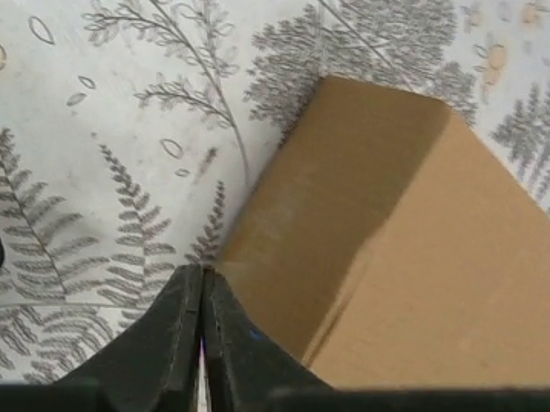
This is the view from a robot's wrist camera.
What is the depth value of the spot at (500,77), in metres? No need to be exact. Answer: around 0.27 metres
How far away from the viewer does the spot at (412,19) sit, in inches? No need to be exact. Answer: around 9 inches
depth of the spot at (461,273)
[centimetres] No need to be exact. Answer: around 20 centimetres
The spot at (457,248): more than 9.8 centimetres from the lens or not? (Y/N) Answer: Y
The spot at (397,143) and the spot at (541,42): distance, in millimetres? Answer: around 139 millimetres
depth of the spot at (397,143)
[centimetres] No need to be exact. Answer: around 18 centimetres
